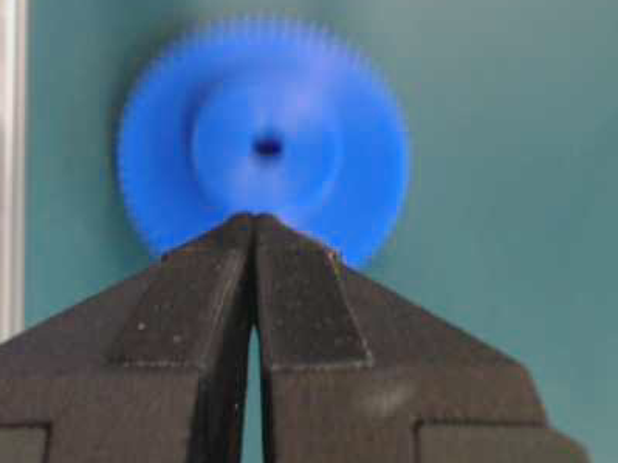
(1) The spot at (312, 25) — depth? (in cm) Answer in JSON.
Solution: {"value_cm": 36.9}
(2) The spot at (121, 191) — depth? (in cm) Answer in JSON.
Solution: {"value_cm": 33.9}
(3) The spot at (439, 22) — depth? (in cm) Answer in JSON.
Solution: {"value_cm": 37.5}
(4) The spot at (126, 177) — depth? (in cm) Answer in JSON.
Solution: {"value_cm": 32.4}
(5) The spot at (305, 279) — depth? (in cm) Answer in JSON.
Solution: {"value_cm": 12.6}
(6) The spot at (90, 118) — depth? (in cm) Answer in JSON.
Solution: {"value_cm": 34.8}
